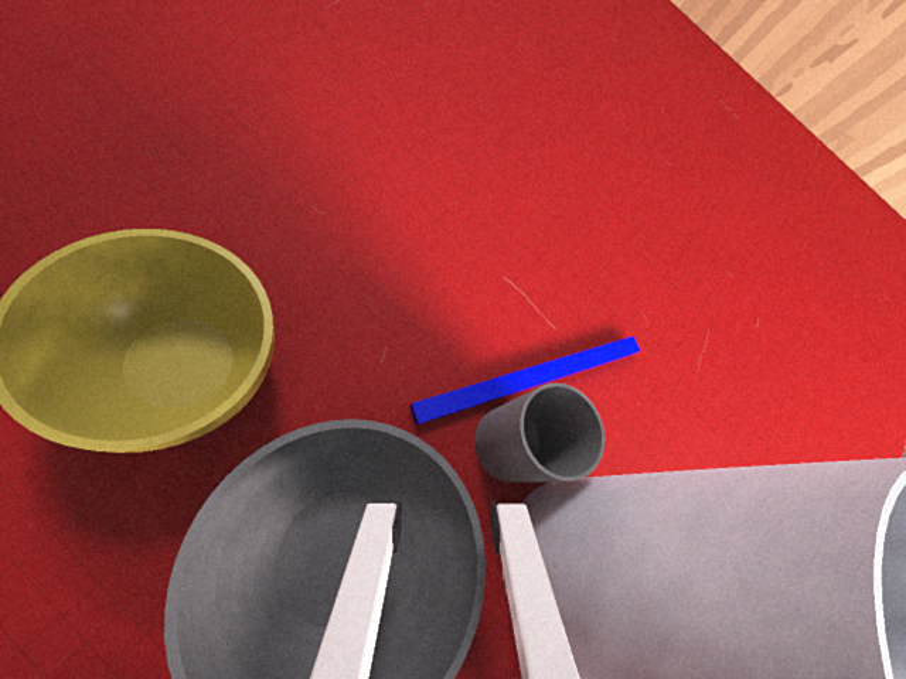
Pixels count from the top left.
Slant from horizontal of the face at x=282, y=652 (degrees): 43
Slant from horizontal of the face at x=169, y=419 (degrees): 45
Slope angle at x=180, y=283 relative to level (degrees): 57
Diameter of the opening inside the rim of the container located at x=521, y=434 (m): 0.04
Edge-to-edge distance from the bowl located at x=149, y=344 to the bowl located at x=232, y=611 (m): 0.02
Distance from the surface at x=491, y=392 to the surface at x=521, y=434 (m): 0.06
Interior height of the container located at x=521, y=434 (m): 0.05
